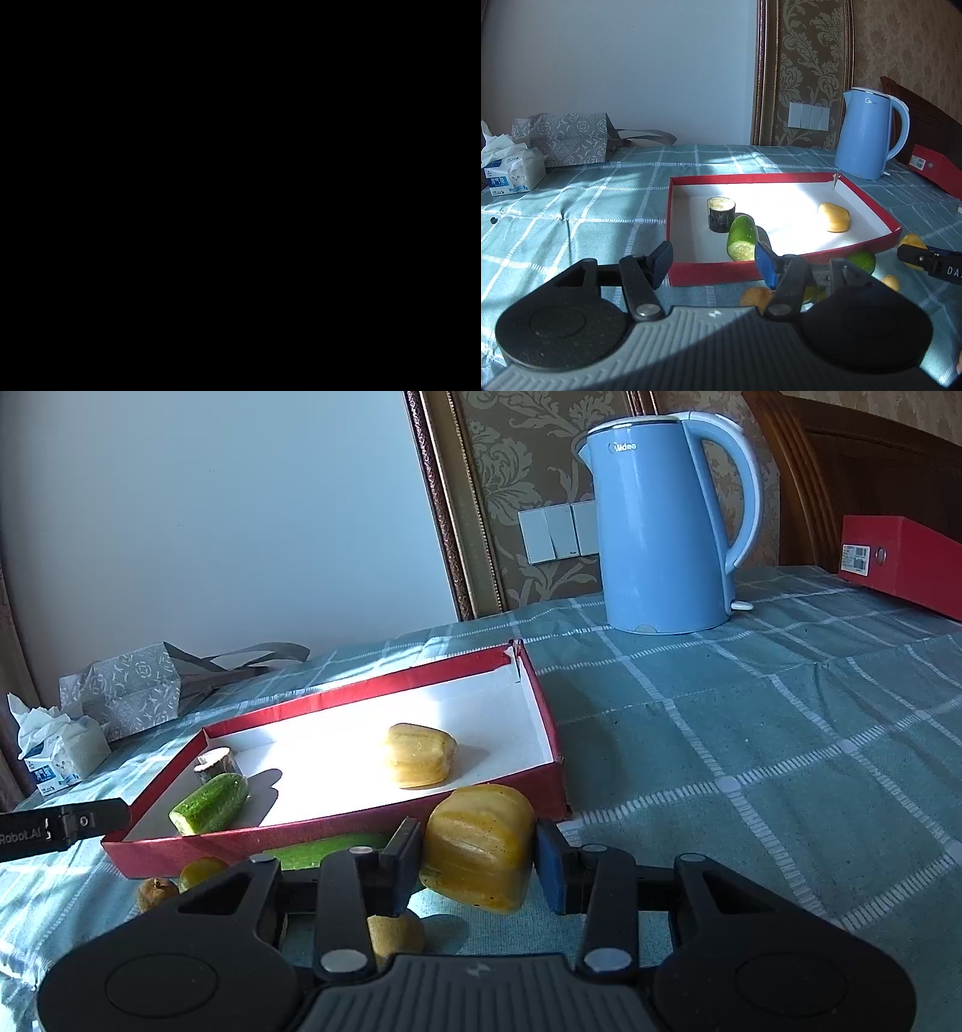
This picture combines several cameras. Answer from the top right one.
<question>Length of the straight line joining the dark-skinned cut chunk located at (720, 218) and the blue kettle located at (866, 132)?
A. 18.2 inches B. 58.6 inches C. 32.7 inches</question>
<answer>A.</answer>
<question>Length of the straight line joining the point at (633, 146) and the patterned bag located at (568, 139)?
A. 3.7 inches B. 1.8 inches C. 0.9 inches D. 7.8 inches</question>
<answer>D.</answer>
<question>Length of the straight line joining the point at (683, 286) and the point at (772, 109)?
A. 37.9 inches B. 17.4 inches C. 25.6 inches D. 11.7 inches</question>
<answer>C.</answer>
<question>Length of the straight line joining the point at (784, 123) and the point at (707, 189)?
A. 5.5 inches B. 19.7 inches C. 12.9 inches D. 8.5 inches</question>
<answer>B.</answer>
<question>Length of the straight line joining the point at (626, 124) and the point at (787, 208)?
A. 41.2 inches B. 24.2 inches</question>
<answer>B.</answer>
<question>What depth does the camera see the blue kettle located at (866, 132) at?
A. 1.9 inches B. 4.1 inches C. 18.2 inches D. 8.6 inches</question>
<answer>C.</answer>
